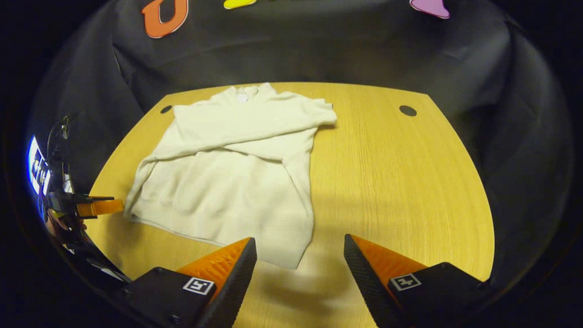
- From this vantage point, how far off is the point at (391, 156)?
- About 328 millimetres.
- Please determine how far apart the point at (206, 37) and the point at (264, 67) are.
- About 278 millimetres.
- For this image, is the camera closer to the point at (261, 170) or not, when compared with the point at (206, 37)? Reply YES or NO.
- YES.
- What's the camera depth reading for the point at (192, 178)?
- About 309 millimetres.
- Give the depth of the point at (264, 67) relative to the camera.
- About 554 millimetres.
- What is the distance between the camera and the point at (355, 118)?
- About 417 millimetres.
